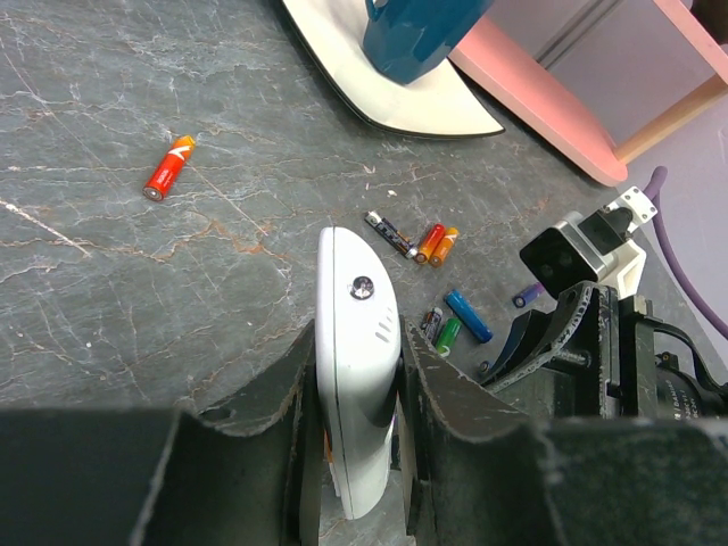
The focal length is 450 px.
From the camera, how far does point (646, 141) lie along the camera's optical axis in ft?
2.07

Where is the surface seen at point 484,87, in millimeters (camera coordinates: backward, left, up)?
(-522, -133, 220)

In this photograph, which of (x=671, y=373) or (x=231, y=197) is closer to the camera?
(x=671, y=373)

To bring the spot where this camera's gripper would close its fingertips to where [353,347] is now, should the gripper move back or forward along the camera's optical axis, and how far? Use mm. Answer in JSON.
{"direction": "back", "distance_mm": 56}

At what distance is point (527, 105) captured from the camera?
0.54 m

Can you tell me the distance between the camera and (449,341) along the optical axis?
0.28m

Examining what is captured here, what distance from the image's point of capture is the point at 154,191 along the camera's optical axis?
0.22m

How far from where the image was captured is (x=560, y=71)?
78.1 cm

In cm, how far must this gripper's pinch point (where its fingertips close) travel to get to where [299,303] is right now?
10.1

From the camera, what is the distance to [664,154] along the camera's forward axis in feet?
2.17

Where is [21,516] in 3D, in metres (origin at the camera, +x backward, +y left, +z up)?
(-0.029, 0.023, -0.016)

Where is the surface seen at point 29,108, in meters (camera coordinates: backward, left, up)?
(-0.209, 0.162, 0.078)

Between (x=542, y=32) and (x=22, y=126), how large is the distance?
2.670 ft

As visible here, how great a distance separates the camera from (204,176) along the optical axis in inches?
9.75

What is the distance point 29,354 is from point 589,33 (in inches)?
34.39

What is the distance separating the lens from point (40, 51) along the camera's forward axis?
22.7cm

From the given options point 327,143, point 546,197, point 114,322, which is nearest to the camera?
point 114,322

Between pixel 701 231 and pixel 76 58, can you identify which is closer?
pixel 76 58

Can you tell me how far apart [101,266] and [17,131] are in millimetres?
76

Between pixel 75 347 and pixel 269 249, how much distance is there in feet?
0.34

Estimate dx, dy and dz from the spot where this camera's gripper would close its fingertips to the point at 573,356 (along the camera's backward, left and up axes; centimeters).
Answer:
(-4.8, -9.3, -1.7)

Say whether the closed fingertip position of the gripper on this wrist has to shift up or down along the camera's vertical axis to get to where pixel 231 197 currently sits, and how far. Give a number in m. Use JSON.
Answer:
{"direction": "up", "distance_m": 0.063}

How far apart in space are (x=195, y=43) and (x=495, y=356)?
0.30m

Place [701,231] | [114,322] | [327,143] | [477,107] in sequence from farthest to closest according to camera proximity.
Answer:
[701,231] > [477,107] > [327,143] > [114,322]

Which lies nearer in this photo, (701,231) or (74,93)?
(74,93)

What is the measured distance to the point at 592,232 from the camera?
0.25 metres

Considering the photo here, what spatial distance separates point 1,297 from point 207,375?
0.08 meters
